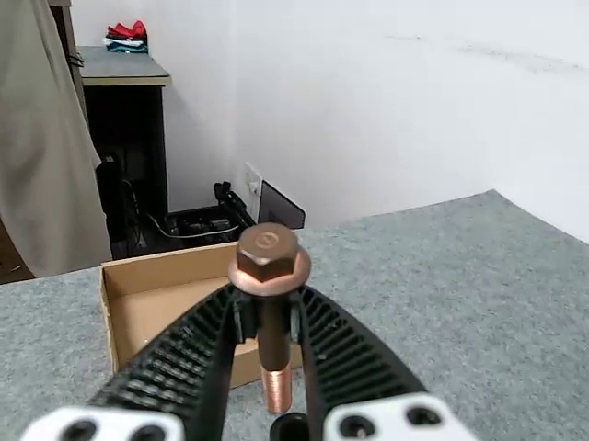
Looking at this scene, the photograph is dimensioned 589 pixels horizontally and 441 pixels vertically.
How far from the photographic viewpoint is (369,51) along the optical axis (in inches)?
36.88

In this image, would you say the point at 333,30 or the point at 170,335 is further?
the point at 333,30

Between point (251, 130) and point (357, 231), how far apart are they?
1.084 m

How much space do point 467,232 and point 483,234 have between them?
0.070ft

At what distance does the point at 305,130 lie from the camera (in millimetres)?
1247

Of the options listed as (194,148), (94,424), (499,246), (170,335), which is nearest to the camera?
(94,424)

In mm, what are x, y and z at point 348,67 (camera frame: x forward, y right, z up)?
(1015, 157, 360)

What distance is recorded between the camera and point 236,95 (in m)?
1.668

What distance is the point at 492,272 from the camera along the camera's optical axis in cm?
50.3

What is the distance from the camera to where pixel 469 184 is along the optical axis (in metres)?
0.754

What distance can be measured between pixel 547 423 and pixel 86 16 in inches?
71.63

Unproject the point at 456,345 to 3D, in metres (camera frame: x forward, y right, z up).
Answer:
(0.401, 0.166, -0.124)

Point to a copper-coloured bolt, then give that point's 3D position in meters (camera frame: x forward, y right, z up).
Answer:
(268, 317), at (0.122, -0.004, -0.030)

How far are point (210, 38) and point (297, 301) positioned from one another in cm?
163.8

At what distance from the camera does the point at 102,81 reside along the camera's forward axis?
4.605 ft

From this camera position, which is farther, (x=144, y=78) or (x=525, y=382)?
(x=144, y=78)

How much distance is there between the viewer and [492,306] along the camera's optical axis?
1.477ft

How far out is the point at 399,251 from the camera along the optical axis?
1.788 feet
